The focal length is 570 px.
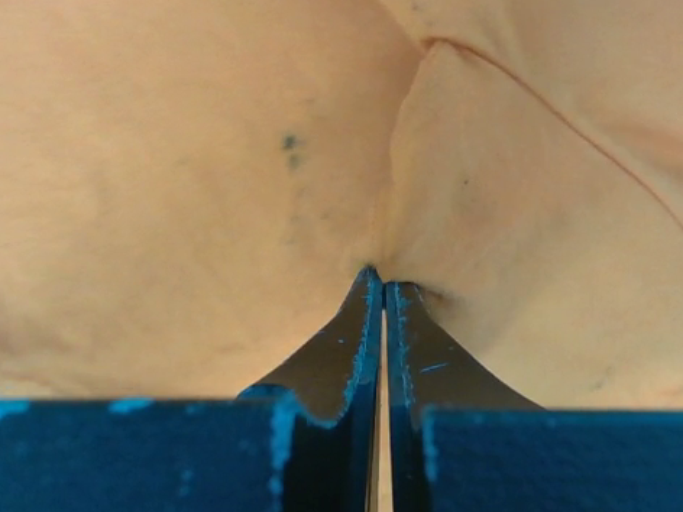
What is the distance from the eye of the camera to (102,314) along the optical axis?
0.201 m

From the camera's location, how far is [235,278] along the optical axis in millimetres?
199

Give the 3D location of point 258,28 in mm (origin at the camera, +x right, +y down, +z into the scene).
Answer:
(-24, -67, 167)

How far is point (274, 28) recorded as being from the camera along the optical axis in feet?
0.548

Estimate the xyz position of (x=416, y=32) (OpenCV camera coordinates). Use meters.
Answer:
(0.022, -0.067, 0.168)

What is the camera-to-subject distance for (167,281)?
0.198 m

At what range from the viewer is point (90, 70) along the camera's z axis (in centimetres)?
16.9

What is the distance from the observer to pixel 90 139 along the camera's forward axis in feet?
0.582

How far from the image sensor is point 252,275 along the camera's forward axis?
0.199 meters

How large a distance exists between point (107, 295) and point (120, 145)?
53 millimetres

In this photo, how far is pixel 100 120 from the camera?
17.5cm

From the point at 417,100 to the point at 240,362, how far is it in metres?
0.113

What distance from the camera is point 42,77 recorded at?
17.0 cm

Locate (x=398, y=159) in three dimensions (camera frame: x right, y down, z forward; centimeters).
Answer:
(1.8, -3.2, 18.0)

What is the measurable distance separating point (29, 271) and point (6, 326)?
0.023 m

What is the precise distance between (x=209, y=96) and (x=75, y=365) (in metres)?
0.109

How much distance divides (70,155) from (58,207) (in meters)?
0.018

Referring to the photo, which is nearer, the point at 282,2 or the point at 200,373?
the point at 282,2

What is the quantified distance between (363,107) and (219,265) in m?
0.072

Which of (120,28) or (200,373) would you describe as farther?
(200,373)
